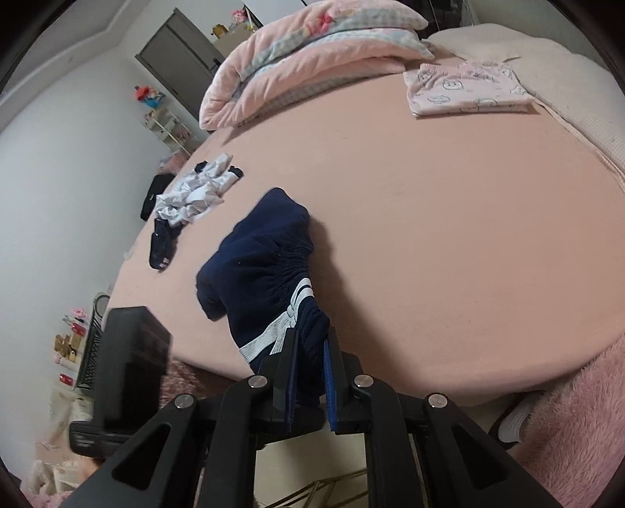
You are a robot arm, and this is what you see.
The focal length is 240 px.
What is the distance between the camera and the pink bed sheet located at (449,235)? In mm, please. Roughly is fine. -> 201 mm
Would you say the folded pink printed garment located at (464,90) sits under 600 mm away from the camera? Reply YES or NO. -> YES
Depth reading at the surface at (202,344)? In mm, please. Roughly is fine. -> 291 mm
